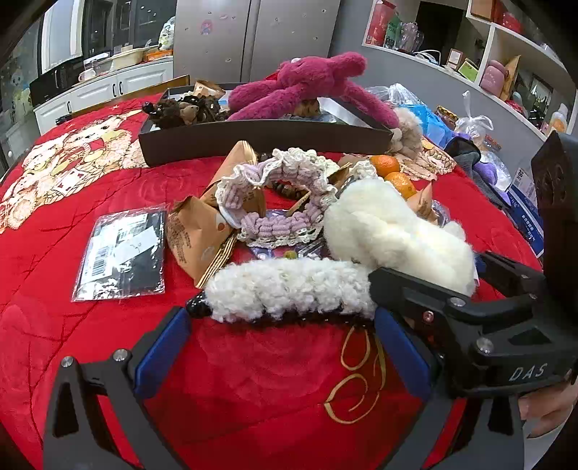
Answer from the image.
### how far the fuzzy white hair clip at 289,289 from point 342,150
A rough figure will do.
It's about 22 cm.

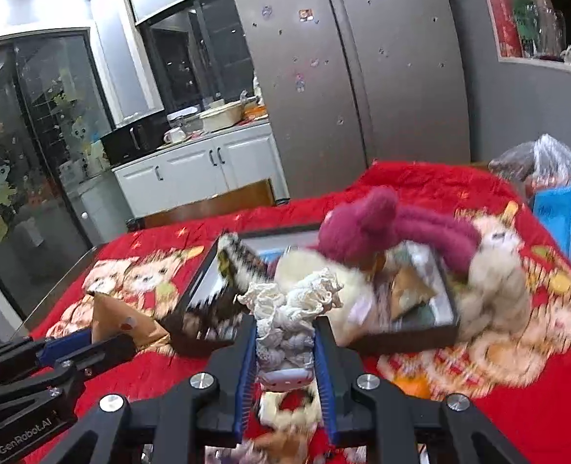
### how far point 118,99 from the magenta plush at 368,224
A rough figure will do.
It's about 257 cm.

